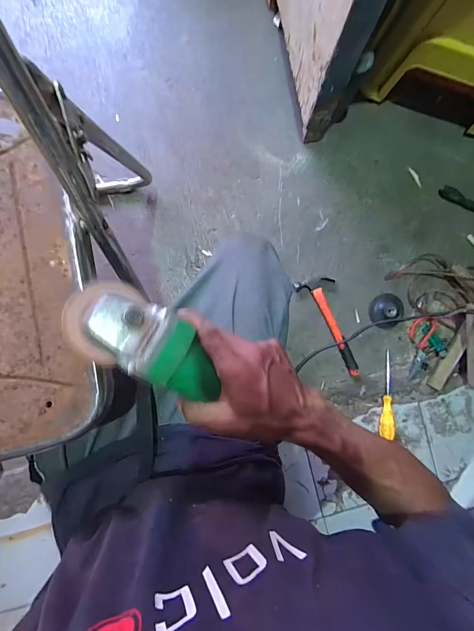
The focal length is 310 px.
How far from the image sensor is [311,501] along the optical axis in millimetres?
760

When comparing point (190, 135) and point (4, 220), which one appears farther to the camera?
point (190, 135)

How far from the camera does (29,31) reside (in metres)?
0.734

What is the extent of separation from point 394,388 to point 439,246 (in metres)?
0.371

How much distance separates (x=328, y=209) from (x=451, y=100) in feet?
1.126

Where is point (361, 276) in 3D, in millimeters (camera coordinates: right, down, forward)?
(306, -96, 768)

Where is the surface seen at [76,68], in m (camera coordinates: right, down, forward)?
(-0.377, -0.579, 0.735)

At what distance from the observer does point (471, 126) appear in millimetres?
714

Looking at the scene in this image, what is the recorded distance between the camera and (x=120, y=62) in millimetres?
734

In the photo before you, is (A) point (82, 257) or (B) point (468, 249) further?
(B) point (468, 249)

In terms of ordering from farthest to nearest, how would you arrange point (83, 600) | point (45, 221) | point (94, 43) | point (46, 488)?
point (94, 43) > point (46, 488) > point (45, 221) > point (83, 600)

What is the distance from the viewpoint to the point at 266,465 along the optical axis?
0.466m

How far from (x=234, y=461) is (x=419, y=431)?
21.84 inches

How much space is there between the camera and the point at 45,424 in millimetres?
320

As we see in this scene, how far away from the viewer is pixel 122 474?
16.88 inches

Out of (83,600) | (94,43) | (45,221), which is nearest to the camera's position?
(83,600)

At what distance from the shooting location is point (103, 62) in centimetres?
73.4

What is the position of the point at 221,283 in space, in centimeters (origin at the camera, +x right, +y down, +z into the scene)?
(-2.6, -5.5, 53.4)

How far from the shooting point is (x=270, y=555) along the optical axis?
0.251 m

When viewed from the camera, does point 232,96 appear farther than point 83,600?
Yes

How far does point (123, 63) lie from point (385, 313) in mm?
856

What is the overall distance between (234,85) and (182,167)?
0.241m

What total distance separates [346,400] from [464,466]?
0.335m
